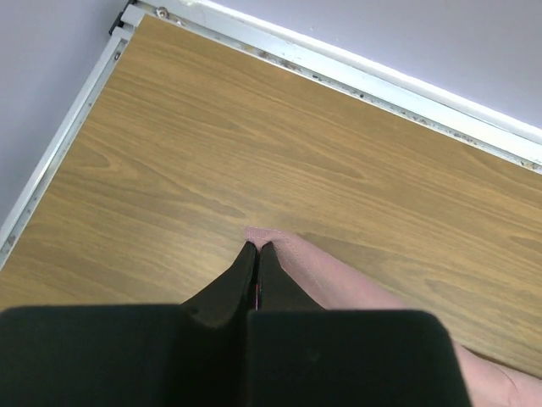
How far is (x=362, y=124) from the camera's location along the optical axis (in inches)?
12.47

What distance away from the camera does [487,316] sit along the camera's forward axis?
289 millimetres

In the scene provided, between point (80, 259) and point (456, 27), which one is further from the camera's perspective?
point (80, 259)

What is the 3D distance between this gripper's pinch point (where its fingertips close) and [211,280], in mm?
156

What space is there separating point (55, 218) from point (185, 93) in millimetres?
165

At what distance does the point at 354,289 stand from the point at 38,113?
0.34m

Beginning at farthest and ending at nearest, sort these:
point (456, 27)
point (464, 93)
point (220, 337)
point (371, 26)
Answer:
point (464, 93) → point (371, 26) → point (456, 27) → point (220, 337)

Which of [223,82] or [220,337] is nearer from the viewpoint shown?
[220,337]

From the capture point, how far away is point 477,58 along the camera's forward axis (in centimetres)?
27.2

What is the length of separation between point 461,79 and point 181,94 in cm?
26.0

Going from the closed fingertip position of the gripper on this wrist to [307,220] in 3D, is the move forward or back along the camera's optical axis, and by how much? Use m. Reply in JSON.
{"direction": "forward", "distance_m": 0.151}

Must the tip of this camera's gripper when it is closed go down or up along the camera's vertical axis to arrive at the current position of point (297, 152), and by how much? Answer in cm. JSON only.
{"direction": "up", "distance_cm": 6.9}

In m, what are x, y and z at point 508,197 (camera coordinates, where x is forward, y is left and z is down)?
(0.308, -0.221, -0.011)

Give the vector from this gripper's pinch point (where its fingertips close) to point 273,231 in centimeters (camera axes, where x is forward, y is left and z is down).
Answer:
(14.5, -0.6, 0.4)

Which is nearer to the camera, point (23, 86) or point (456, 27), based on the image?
point (456, 27)

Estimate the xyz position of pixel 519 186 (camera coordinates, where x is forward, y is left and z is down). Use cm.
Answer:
(31.0, -23.3, -2.1)

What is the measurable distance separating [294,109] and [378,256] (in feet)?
0.52

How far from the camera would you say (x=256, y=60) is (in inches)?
12.84

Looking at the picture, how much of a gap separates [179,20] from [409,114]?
25.0 centimetres

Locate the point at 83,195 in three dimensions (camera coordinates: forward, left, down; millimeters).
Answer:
(300, 174, -12)

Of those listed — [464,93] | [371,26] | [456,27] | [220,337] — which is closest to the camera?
[220,337]

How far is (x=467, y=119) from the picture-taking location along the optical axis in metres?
0.32

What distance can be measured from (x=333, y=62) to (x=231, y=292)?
0.30 m

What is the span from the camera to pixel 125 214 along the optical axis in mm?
298

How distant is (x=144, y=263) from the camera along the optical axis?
29.1 cm

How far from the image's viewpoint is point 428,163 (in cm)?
31.2

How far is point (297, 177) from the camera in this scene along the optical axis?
30.7 cm
